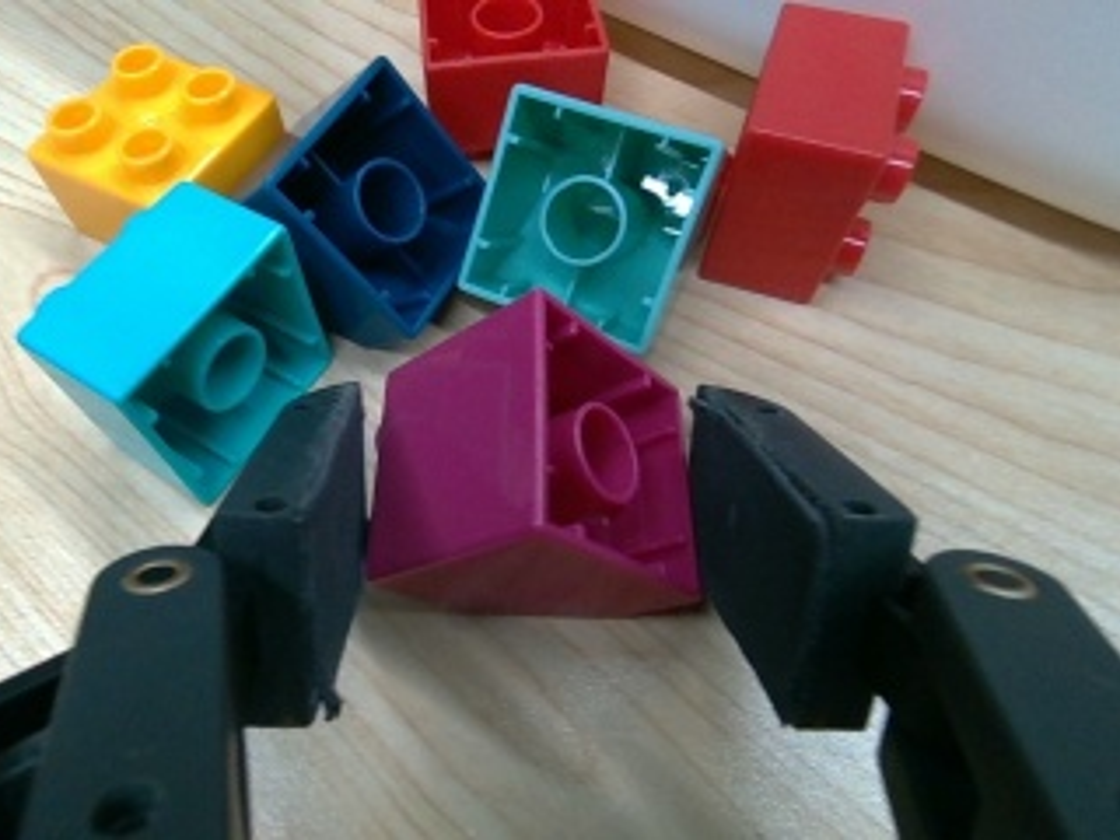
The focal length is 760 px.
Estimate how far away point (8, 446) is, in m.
0.122
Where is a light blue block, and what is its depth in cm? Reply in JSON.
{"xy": [180, 341], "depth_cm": 9.3}
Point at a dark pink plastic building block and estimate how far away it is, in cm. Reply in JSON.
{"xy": [530, 495], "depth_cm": 7.1}
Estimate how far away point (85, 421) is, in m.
0.124
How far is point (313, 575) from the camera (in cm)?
6.8
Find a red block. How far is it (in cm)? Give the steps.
Pixel: (824, 155)
Edge pixels: (743, 130), (905, 184)
Span in the image = sqrt((905 - 743)^2 + (184 - 130)^2) = 171 px
Actual span: about 2.4 cm
Distance = focal length * actual span / span in the image = 760 * 2.4 / 171 = 10.7 cm
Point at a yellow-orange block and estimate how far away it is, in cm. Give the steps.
Pixel: (173, 124)
Edge pixels: (68, 212), (231, 74)
Span in the image = sqrt((231 - 68)^2 + (212 - 74)^2) = 214 px
Actual span: about 3.8 cm
Distance = focal length * actual span / span in the image = 760 * 3.8 / 214 = 13.5 cm
